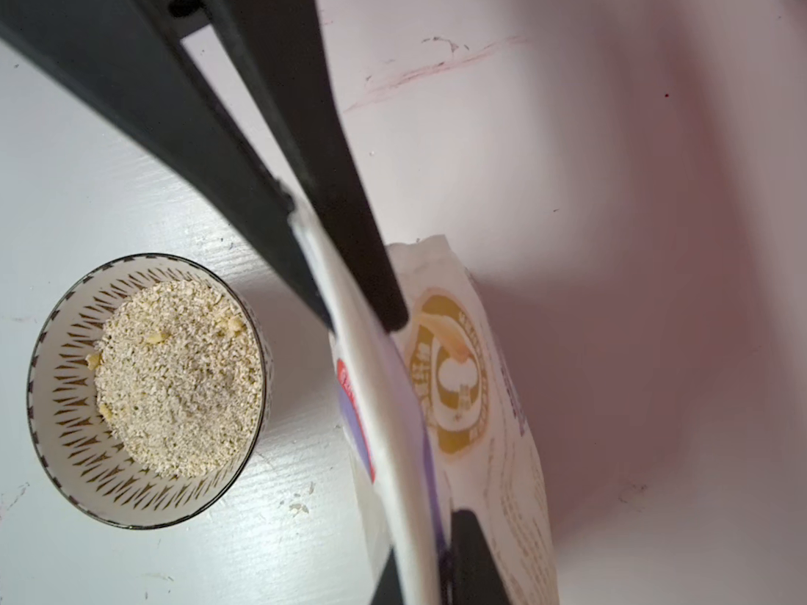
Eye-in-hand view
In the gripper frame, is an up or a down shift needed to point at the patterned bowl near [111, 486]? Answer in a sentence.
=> In the gripper's own frame, pointing straight at the patterned bowl near [111, 486] requires the gripper to move down.
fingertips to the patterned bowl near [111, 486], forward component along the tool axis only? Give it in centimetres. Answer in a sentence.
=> Along the gripper's pointing direction, the patterned bowl near [111, 486] lies ahead of the fingertips by 10.0 cm.
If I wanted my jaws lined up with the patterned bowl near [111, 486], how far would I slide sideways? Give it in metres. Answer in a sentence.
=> Compared with the fingertips, the patterned bowl near [111, 486] sits off to the side by 0.153 m to the left.
